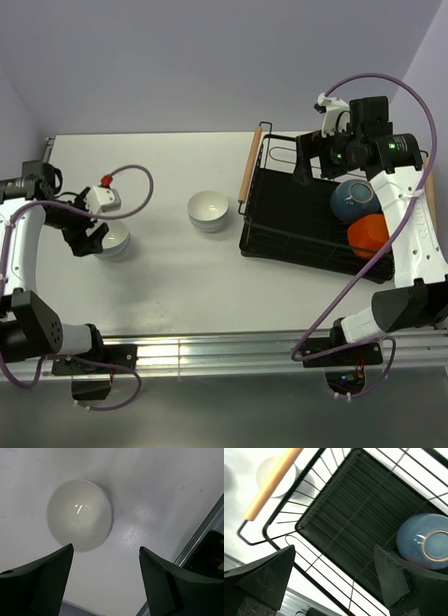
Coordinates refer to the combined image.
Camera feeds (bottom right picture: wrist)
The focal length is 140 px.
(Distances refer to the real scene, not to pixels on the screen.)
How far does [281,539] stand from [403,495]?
40.3cm

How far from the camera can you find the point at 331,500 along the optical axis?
399 mm

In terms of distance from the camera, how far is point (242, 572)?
7.5cm

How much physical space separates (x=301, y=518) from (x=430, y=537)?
332 millimetres

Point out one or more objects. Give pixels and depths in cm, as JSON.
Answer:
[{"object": "dish rack", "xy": [339, 518], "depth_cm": 40.2}]

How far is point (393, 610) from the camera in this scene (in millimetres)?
97

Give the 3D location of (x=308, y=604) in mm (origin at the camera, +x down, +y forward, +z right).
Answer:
(255, 477, -104)

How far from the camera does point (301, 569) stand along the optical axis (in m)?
0.27

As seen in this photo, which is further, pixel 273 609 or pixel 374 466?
pixel 374 466

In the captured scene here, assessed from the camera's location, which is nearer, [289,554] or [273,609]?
[273,609]

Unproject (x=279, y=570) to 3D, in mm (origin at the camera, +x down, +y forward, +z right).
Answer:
(32, 111, -48)

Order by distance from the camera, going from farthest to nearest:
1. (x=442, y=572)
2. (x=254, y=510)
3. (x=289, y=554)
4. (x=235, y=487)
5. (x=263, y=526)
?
(x=235, y=487)
(x=442, y=572)
(x=263, y=526)
(x=254, y=510)
(x=289, y=554)

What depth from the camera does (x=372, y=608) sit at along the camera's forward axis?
0.45m

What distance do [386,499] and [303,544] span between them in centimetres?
28.8

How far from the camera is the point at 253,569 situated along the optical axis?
8.1 centimetres

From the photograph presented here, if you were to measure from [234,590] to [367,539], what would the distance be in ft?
1.16

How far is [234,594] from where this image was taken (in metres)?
0.06

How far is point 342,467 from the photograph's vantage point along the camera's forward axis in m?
0.39
